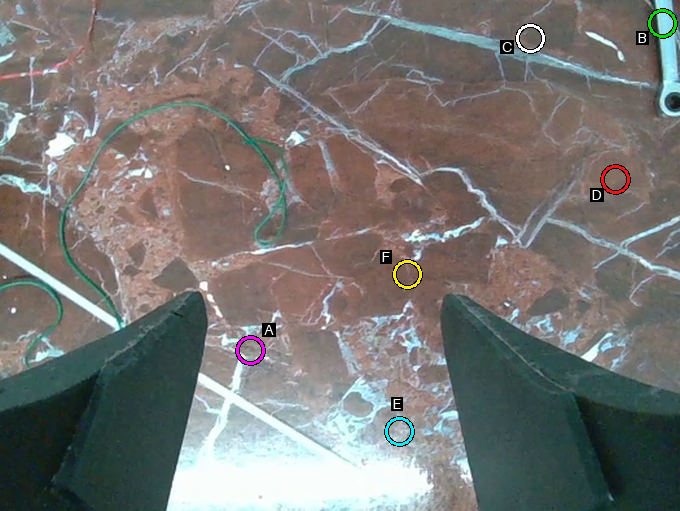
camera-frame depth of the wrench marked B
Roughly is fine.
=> 0.33 m
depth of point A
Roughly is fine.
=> 0.35 m
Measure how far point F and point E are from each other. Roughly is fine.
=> 0.10 m
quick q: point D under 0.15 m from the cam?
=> no
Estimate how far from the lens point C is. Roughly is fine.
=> 0.34 m
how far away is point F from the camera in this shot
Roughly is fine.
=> 0.34 m
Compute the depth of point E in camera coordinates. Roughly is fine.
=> 0.34 m
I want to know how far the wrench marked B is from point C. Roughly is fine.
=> 0.08 m
